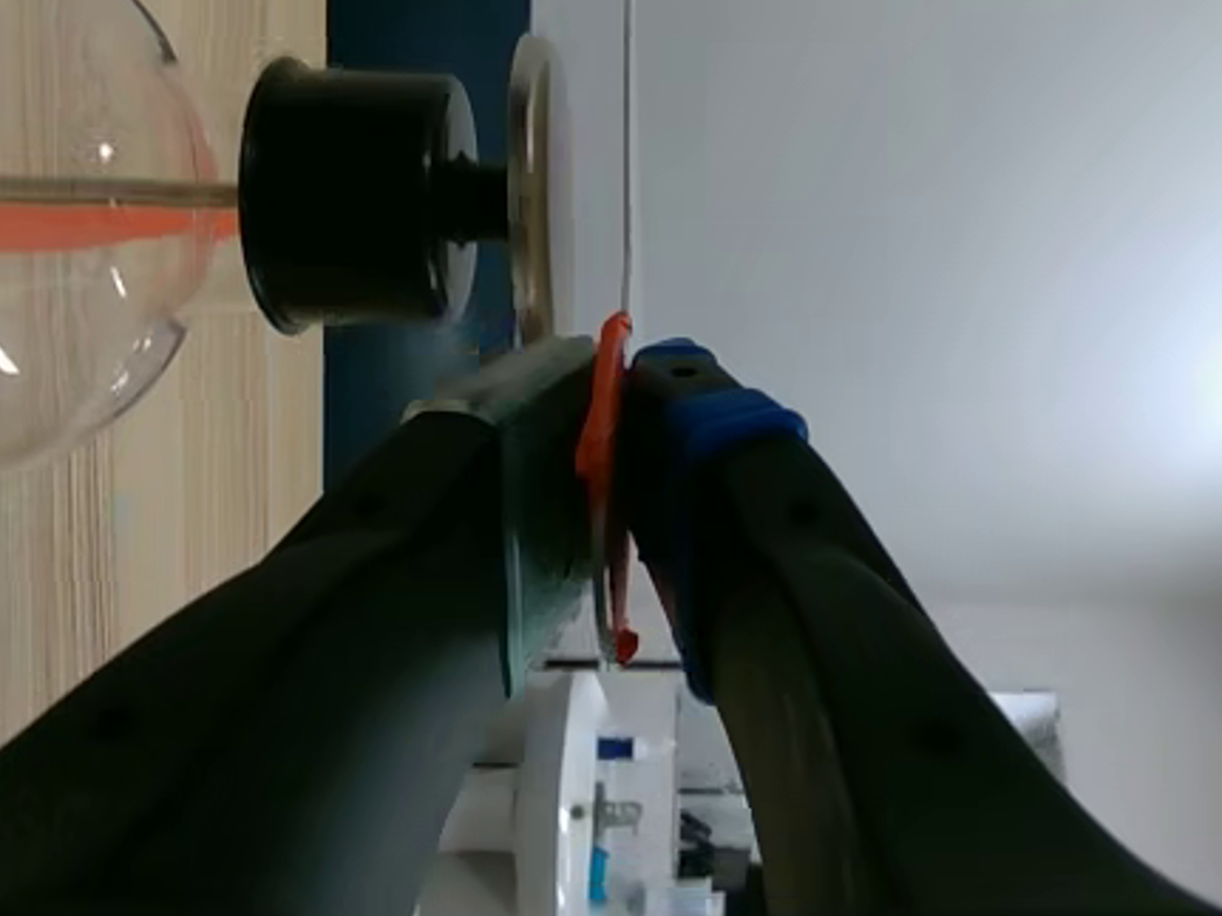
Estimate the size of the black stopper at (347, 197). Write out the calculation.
Physical span ≈ 3.7 cm
Edge pixels: (239, 197), (506, 197)
Apparent span = 506 - 239 = 267 px
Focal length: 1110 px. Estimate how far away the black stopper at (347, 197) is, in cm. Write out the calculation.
Depth = focal length · physical span / apparent span = 1110 · 3.7 / 267 = 15.4 cm
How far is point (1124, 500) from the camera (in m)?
2.026
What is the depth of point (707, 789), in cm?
251.6
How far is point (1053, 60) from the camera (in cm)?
115.7
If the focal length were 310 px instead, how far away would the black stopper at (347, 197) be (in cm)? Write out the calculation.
Depth = focal length · physical span / apparent span = 310 · 3.7 / 267 = 4.3 cm
